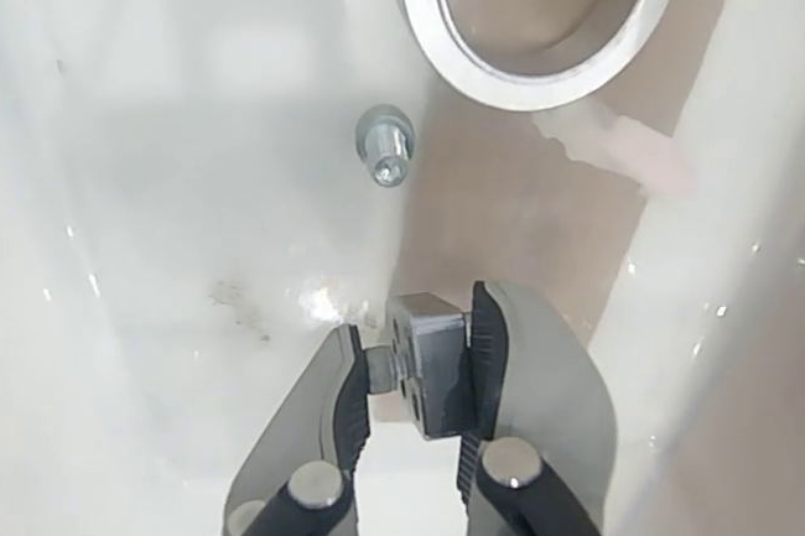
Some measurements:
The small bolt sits 13 cm from the camera.
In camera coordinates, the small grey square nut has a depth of 12 cm.
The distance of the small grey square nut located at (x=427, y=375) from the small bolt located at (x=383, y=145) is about 5 cm.
